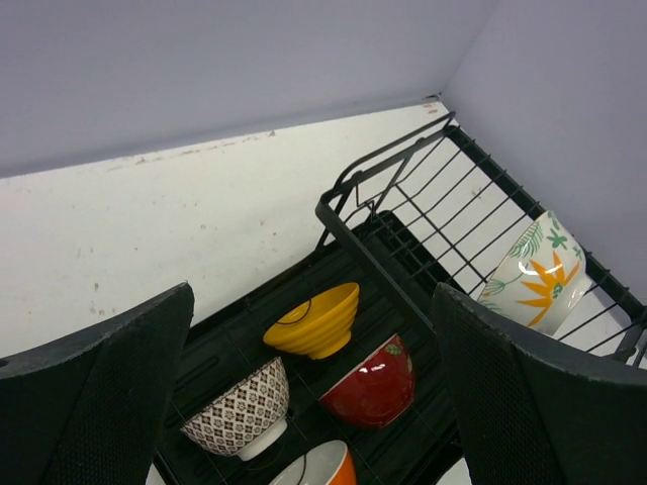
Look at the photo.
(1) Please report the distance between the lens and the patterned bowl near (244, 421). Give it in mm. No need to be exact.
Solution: about 349mm
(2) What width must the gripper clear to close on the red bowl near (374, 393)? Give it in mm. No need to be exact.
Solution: about 92mm
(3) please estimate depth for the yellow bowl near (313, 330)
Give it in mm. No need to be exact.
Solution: about 409mm
